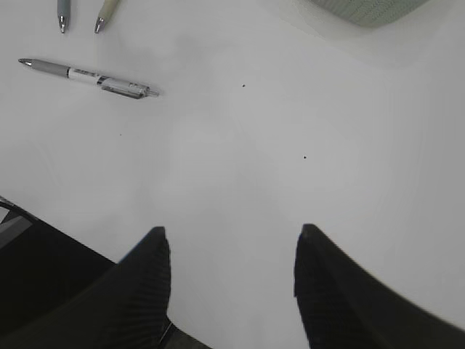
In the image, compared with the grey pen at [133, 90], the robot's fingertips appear lower.
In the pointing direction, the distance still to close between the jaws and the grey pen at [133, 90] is 28.5 cm.
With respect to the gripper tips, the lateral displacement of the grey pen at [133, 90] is 9.9 cm left.
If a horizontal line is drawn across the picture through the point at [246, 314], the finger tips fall above it.
